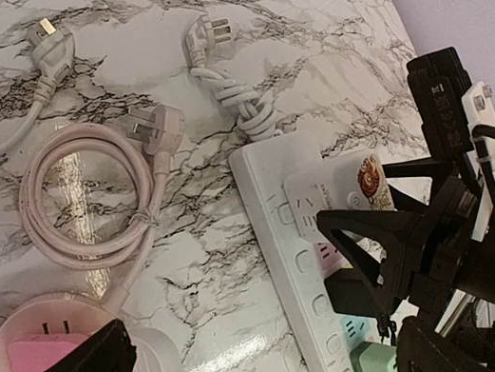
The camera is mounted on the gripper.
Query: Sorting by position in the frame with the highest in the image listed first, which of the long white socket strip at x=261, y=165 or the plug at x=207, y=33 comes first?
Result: the plug
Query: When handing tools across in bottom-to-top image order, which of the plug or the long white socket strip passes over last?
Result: the plug
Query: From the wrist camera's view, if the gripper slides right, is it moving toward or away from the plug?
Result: away from
